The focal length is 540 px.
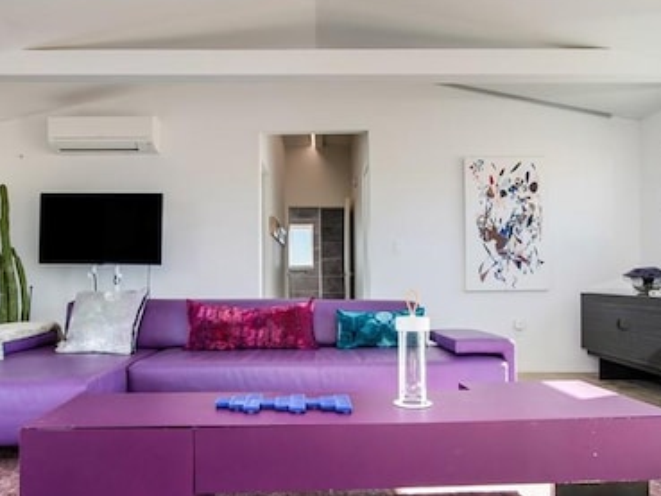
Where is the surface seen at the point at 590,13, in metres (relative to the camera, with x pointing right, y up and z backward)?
(1.68, 1.51, -3.63)

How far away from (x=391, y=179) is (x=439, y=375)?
272cm

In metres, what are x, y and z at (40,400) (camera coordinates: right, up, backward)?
(-1.33, -0.70, -2.44)

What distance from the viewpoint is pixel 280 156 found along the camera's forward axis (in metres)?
7.76

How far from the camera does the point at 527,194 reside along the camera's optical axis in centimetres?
514

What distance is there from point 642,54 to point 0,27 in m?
4.46

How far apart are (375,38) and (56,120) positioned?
289 cm

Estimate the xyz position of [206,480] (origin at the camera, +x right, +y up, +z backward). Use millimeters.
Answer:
(-365, -689, -1558)

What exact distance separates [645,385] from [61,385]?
14.1ft

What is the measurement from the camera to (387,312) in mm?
3453

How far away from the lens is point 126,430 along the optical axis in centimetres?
156

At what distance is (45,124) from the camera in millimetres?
5207

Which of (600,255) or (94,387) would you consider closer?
(94,387)

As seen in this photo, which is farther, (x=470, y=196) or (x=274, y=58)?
(x=470, y=196)

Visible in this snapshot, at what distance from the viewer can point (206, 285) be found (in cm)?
513

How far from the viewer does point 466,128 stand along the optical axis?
5.22 meters

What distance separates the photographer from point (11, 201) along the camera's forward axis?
515 cm

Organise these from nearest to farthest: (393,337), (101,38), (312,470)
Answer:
(312,470) → (393,337) → (101,38)

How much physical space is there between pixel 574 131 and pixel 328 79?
249 centimetres

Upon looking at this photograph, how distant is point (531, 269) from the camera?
5098 mm

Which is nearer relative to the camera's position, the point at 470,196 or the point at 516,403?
the point at 516,403

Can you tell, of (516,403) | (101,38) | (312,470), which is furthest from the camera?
(101,38)

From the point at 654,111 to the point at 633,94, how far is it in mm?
577
